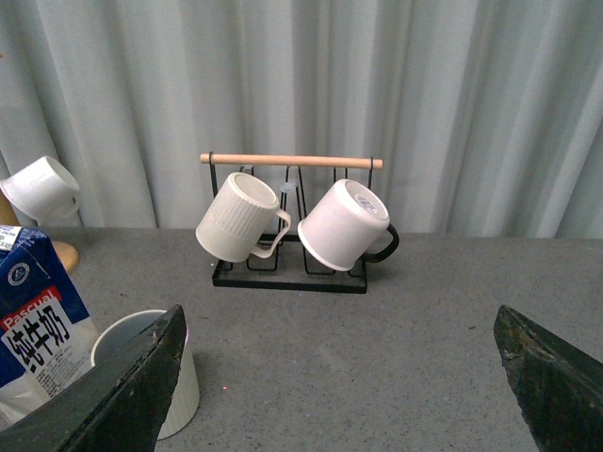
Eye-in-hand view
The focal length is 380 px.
[request] Seen by the camera, which item is not farther right, the cup or the white mug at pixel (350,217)?
[reply] the cup
[request] If this image were projected onto a thin translucent screen, which side of the white mug would the cup seem to be on, left or right, to someone standing behind the screen?
[reply] right
